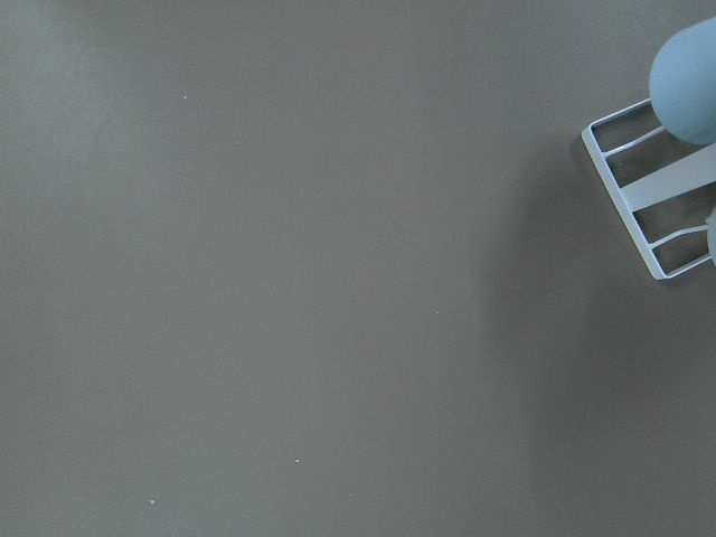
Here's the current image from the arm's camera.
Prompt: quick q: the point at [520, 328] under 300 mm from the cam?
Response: No

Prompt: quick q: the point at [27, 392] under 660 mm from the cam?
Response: Yes

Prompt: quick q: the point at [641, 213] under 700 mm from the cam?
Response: Yes

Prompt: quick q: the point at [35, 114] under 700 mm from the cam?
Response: Yes

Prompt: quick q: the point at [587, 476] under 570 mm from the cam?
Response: Yes

